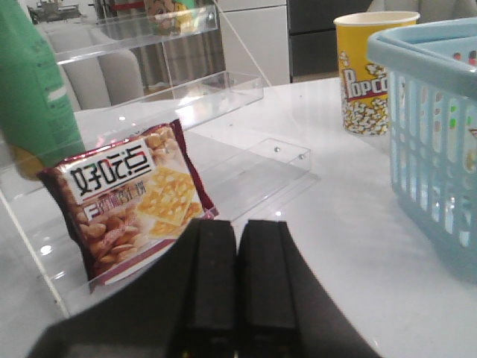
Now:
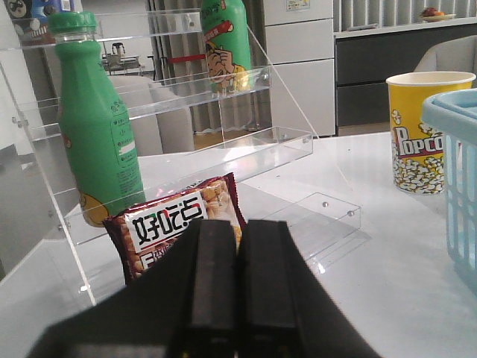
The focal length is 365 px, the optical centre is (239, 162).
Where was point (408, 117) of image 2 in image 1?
[355, 58]
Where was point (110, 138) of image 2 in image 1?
[35, 82]
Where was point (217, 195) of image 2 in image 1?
[163, 142]
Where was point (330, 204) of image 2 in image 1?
[282, 149]
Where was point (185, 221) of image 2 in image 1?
[129, 170]
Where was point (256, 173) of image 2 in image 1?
[204, 120]
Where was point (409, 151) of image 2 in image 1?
[357, 93]
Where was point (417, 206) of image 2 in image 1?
[364, 147]
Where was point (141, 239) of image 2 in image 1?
[82, 190]
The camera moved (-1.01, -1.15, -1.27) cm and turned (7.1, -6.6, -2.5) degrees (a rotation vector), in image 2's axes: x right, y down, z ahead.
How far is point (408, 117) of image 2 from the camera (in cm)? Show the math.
In image 1: (355, 58)
Lens distortion: small
With the camera's turn undone = (355, 58) rotated by (-7.1, 6.6, 2.5) degrees = (403, 108)
Shift in y = 108 - 117 = -9 px, too small to triangulate
Estimated depth ~ 54.7 cm
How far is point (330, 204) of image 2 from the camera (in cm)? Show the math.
In image 1: (282, 149)
Lens distortion: small
With the camera's turn undone = (282, 149) rotated by (-7.1, 6.6, 2.5) degrees = (325, 197)
Shift in y = 197 - 204 = -7 px, too small to triangulate
Estimated depth ~ 58.6 cm
